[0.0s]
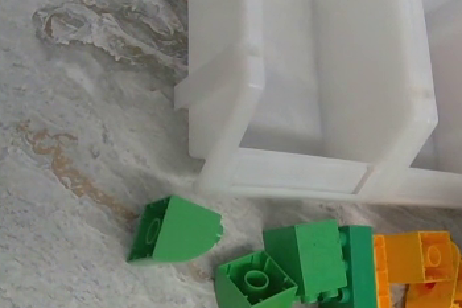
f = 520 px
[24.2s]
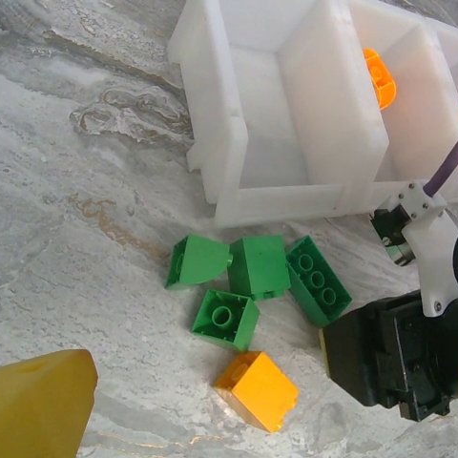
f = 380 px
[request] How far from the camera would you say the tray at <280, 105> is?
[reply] It's about 0.341 meters away.
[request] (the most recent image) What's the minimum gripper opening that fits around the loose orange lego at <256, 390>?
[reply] Probably around 0.048 meters.
